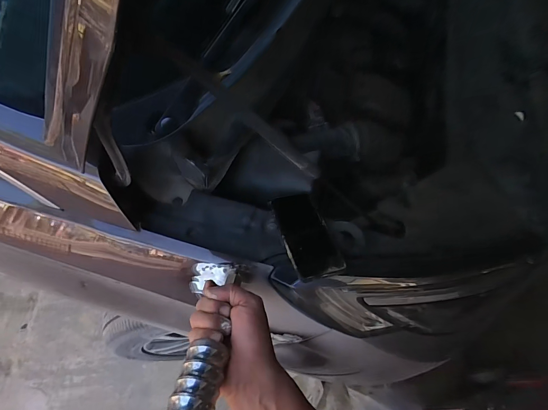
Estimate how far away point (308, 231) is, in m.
0.480
